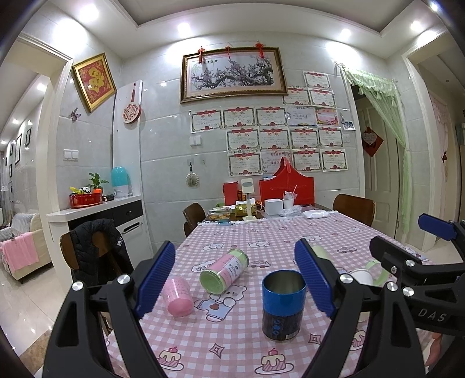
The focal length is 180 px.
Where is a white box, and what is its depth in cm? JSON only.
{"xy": [273, 206], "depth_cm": 108.5}
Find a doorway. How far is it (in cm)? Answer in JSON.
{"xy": [381, 168], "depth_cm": 179.4}
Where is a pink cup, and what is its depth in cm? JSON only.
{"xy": [176, 290], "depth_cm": 30.2}
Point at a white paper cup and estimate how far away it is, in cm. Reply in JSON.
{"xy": [288, 203], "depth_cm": 110.1}
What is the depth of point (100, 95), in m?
1.176
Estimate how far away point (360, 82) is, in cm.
129.8
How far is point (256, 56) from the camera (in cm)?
135.0
